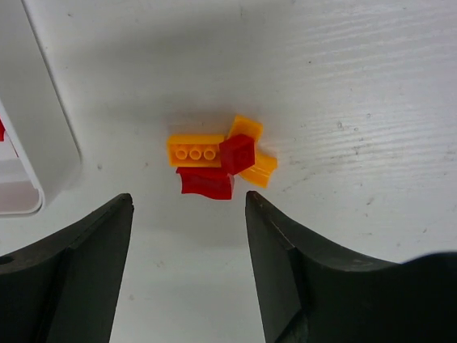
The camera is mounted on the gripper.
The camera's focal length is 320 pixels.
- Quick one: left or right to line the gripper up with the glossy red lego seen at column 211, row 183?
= right
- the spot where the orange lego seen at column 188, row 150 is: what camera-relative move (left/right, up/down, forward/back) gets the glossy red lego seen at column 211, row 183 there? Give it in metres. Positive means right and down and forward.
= (-0.013, -0.018, -0.002)
